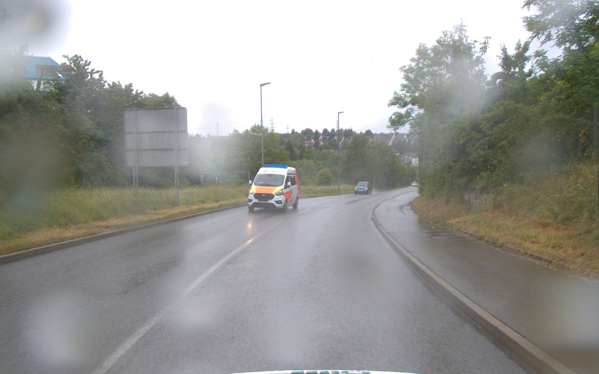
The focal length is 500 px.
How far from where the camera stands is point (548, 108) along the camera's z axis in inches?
593

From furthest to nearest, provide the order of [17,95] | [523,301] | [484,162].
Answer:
[17,95] → [484,162] → [523,301]

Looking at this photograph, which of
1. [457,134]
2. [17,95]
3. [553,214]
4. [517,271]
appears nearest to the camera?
[517,271]

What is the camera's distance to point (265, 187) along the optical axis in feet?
86.0

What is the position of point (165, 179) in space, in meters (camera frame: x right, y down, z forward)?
(-12.56, -0.43, 45.50)

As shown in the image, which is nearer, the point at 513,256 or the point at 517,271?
the point at 517,271

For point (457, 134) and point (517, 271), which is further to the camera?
point (457, 134)

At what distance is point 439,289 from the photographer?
25.1 feet

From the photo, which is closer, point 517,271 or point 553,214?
point 517,271

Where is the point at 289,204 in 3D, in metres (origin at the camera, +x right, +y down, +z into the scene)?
(-0.81, 1.06, 26.64)

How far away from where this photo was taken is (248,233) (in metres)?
15.2

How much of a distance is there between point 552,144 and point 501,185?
2.14 meters

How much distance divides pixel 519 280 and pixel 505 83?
15446mm

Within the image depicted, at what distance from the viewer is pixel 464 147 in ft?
71.6

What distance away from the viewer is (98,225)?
1412cm

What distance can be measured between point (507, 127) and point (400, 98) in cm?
1931

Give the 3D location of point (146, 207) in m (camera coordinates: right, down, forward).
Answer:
(-5.90, 0.82, 18.78)

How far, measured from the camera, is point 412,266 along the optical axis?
9.77m

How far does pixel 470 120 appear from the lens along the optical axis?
20.3 meters

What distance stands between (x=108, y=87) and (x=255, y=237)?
39922 millimetres

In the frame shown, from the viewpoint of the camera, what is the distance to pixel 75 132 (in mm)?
37257

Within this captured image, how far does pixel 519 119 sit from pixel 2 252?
16035mm

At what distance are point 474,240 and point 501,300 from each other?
6.93 meters
